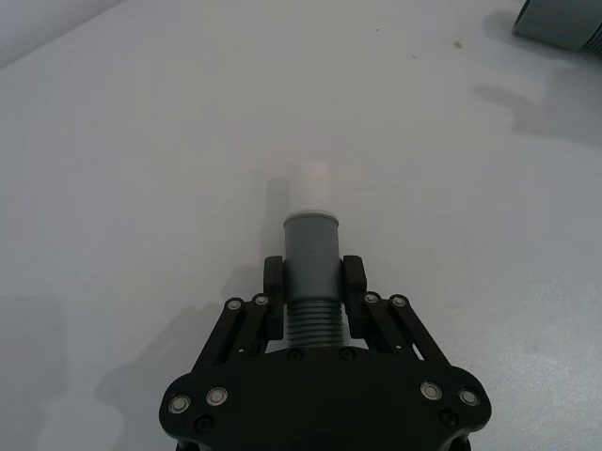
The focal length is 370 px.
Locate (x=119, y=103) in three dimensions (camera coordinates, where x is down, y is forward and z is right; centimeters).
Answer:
(-7.5, 22.4, -11.0)

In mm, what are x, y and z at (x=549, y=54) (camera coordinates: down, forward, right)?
(-111, 235, 160)

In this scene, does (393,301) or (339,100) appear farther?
(339,100)

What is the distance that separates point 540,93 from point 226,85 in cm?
19.3

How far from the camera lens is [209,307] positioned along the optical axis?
0.583 ft

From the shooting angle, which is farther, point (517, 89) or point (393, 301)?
point (517, 89)

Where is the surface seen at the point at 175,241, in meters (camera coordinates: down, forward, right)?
(0.007, 0.191, -0.064)

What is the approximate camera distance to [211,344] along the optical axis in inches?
5.03

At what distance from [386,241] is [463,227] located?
0.042 metres

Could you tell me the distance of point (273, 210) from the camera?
0.197m

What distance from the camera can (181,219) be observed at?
0.195 meters

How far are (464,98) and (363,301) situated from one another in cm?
15.3

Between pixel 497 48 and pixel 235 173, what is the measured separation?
0.614ft

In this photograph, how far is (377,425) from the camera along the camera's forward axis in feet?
0.285

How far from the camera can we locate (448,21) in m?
0.246

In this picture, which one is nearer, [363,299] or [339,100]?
[363,299]

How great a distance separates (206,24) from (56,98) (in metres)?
0.106

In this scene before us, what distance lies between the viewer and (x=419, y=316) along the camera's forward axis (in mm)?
175

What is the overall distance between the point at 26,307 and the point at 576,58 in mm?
345

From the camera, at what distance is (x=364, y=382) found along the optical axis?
99 millimetres

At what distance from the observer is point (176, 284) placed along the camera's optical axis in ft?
0.598
